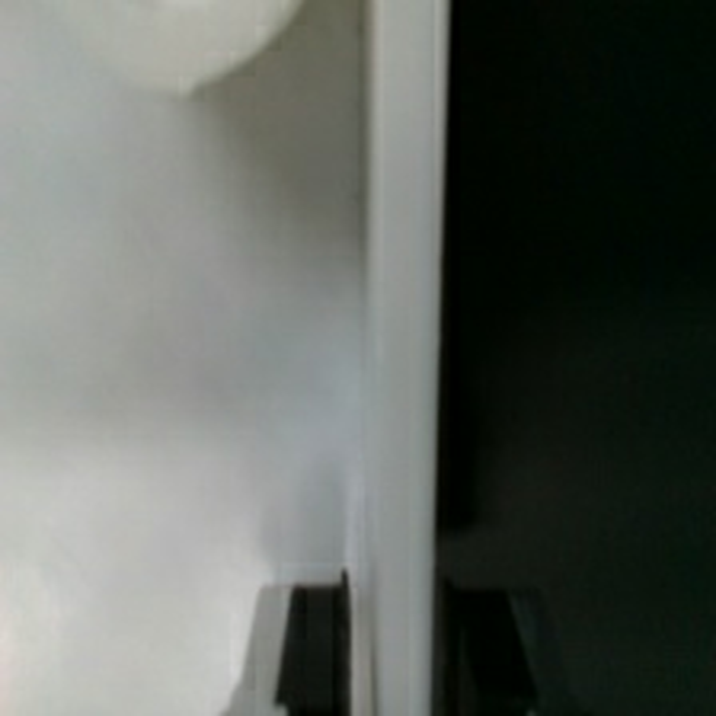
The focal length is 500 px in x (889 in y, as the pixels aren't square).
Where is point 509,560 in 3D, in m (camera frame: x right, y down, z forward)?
(0.027, 0.022, 0.095)

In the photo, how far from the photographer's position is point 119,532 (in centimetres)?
8.6

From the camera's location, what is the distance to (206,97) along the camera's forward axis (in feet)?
0.241

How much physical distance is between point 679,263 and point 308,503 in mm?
66

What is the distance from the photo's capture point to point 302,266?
7.8 centimetres

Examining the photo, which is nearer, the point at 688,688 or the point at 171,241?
the point at 171,241

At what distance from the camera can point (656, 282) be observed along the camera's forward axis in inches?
3.37

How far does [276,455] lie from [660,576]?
0.075m

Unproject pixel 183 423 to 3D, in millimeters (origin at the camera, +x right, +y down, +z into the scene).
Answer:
(-30, 7, 83)

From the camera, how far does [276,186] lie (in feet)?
0.252

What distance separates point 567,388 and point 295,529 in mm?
49

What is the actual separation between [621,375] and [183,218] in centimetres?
7.5

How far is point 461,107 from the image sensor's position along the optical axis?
0.077 m

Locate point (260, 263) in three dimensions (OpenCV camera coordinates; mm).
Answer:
(-16, -8, 79)

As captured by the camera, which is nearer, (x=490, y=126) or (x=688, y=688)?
(x=490, y=126)

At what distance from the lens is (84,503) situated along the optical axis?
84mm

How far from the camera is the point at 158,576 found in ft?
0.285

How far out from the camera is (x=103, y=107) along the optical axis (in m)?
0.072

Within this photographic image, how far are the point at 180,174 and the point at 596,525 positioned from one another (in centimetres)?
8.0
